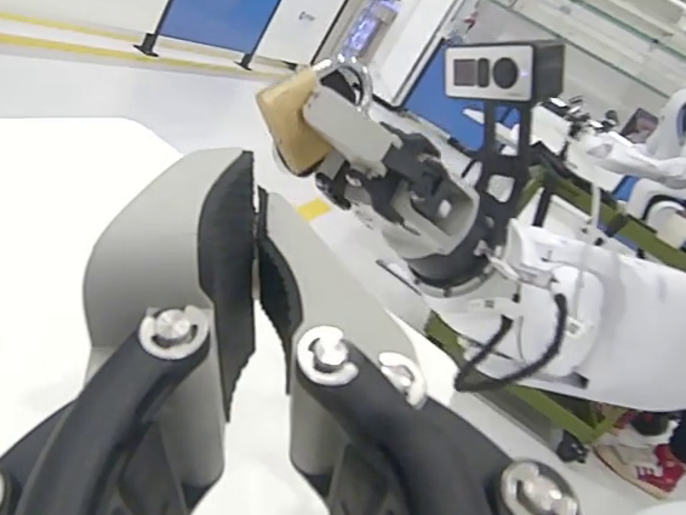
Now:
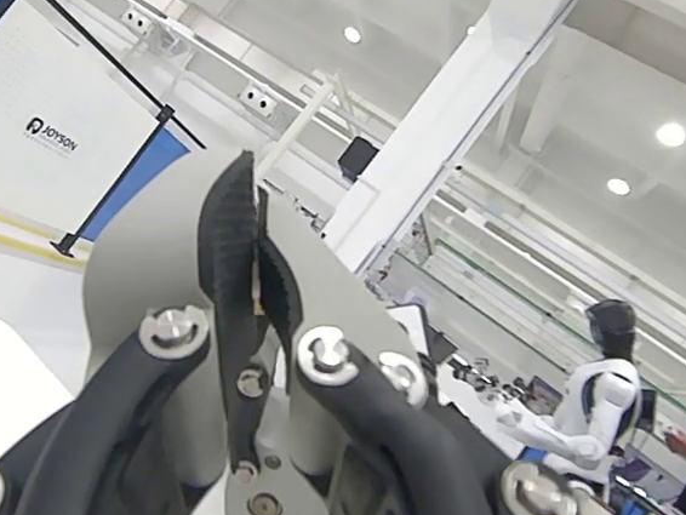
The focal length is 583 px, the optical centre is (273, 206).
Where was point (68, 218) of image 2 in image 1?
[144, 18]
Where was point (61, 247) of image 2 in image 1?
[143, 48]
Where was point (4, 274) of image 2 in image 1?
[101, 81]
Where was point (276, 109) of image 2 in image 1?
out of view
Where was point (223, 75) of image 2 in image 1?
out of view
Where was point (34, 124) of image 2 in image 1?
out of view
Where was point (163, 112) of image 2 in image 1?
out of view
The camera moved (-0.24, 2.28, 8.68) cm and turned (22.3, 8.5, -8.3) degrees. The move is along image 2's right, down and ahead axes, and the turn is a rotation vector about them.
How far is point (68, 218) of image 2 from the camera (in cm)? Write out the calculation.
In image 1: (144, 18)
Lens distortion: small
With the camera's turn undone = (144, 18) rotated by (-22.3, -8.5, 8.3) degrees = (71, 225)
Shift in y = 225 - 218 = 7 px, too small to triangulate
Depth: about 366.1 cm
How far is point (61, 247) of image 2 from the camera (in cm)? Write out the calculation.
In image 1: (143, 48)
Lens distortion: small
With the camera's turn undone = (143, 48) rotated by (-22.3, -8.5, 8.3) degrees = (62, 253)
Shift in y = 253 - 247 = 6 px, too small to triangulate
Depth: about 366.2 cm
